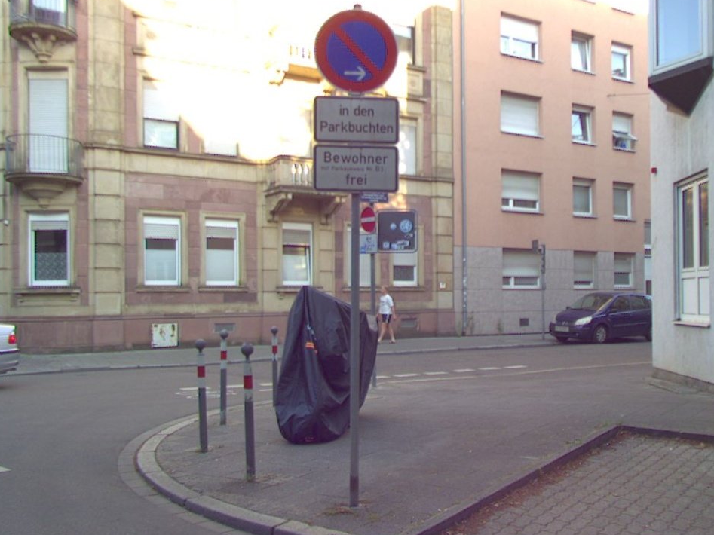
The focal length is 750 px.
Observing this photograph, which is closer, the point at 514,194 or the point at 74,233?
the point at 74,233

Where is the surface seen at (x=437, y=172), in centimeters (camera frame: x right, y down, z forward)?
(56, -63, 514)

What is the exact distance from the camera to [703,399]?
369 inches

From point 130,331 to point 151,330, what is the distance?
0.51 metres

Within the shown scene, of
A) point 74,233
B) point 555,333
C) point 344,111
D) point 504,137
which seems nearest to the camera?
point 344,111

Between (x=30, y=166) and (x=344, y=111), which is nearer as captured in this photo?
(x=344, y=111)

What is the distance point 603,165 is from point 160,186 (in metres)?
17.2

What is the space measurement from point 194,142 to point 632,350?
13.4 m

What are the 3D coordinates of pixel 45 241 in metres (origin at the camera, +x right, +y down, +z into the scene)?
(-9.32, -0.75, 23.06)

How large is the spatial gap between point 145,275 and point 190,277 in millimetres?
1161

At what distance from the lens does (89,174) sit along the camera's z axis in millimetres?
19415

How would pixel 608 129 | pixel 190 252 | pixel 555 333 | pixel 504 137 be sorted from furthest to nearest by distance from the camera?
pixel 608 129 → pixel 504 137 → pixel 555 333 → pixel 190 252

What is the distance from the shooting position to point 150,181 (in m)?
20.2

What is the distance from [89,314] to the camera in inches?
760

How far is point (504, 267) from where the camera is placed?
26.5 metres

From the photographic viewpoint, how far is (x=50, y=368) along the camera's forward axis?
17.1m

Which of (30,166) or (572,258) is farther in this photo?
(572,258)

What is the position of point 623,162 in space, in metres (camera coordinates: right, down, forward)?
(10.60, -4.06, 29.46)

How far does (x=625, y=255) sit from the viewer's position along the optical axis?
2962 centimetres

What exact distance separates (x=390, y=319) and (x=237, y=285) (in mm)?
4593

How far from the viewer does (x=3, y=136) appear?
19485 millimetres

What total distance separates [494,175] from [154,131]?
11633 millimetres

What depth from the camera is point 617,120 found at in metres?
29.8
